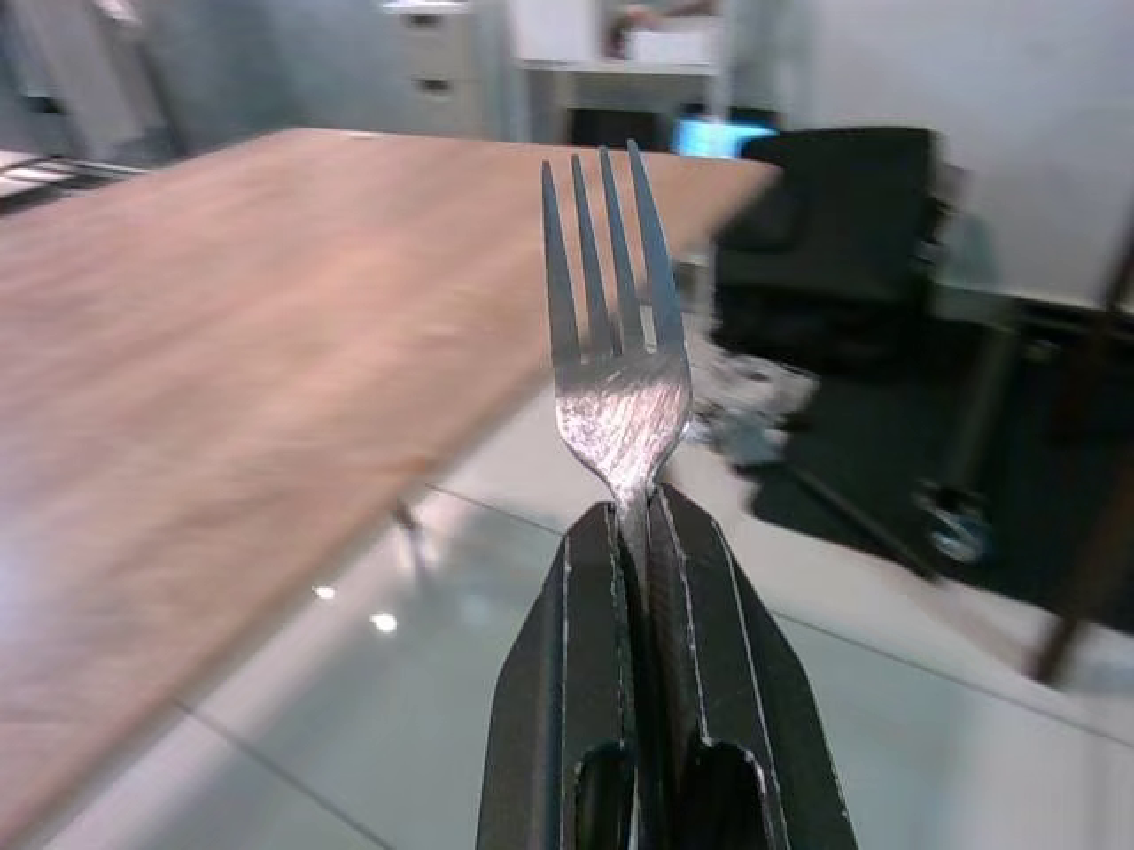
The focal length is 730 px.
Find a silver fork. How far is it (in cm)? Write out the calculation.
Position in the image: (621, 388)
Endpoints: (555, 373), (686, 363)
Size in pixels = sqrt((686 - 555)^2 + (373 - 363)^2) = 131 px
Actual size ≈ 2.3 cm
Depth = focal length * actual size / size in pixels = 730 * 2.3 / 131 = 12.8 cm
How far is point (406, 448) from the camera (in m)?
0.315
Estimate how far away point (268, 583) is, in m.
0.252
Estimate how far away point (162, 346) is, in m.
0.432
